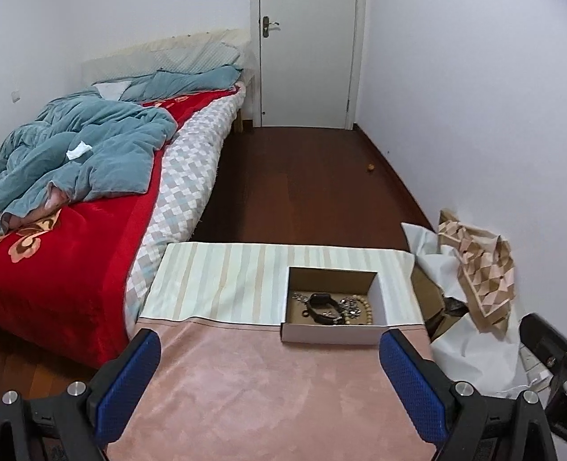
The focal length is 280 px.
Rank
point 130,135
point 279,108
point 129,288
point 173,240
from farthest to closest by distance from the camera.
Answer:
point 279,108
point 130,135
point 173,240
point 129,288

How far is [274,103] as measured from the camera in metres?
2.271

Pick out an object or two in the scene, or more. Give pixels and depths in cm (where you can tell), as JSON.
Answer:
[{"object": "pink cloth", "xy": [266, 399], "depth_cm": 37.4}, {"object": "black watch", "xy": [321, 301], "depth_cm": 50.1}, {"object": "striped cloth", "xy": [230, 279], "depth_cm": 55.0}, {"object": "wooden bead bracelet", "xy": [367, 313]}, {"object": "red cover", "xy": [43, 261], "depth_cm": 47.8}, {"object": "small white cardboard box", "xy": [330, 333], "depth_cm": 42.1}]

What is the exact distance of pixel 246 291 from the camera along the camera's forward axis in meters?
0.530

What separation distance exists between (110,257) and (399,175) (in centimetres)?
170.0

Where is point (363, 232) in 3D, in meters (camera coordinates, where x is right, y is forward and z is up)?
(0.415, 1.373, -0.006)

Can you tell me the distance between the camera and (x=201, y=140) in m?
1.028

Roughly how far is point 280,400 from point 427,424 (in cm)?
37.6

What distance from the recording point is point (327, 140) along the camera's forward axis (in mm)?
2229

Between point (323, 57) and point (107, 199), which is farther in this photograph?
point (323, 57)

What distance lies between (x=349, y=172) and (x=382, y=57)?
0.944 metres

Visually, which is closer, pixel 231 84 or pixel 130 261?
pixel 130 261

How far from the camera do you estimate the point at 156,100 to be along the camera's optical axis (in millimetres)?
1617

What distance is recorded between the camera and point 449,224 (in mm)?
985

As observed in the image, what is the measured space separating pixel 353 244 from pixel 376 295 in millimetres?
834

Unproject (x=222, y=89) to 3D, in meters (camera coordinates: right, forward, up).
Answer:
(-0.396, 1.651, 0.965)

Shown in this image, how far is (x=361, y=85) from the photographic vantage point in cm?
213.0

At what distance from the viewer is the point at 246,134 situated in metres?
2.275
